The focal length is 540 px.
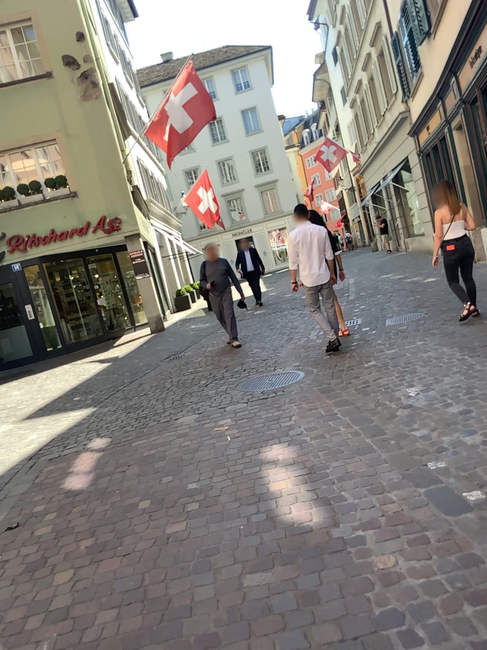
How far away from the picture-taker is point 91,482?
3.88 m

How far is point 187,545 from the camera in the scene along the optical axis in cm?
264

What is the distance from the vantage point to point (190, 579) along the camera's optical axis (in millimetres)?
2354

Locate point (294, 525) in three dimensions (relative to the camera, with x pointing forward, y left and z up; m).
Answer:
(2.61, -0.24, -0.98)

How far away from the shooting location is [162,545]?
2.70 metres

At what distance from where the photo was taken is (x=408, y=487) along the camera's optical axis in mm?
2742

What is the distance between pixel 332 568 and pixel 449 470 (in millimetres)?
976

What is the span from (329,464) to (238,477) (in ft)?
1.87

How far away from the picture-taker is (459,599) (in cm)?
189

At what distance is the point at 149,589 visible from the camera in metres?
2.35

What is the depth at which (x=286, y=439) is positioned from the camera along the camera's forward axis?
3822 mm

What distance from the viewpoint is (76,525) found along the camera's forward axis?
3.20 meters

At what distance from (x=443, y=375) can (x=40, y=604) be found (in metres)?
3.32

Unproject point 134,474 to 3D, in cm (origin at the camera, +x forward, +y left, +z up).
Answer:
(381, 78, -107)

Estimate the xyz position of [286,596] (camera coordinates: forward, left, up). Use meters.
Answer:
(2.09, -0.16, -1.06)
